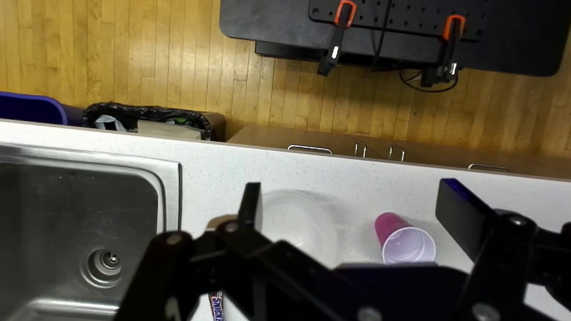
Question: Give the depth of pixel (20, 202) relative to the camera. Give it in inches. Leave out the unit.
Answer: 28.0

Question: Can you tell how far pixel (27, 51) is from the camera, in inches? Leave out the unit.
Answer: 59.6

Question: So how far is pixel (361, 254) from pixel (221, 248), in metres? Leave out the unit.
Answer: 0.640

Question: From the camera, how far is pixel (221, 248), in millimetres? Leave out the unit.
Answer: 112

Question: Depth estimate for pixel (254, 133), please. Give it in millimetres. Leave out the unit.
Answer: 1331

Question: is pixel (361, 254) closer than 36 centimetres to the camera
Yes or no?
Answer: No

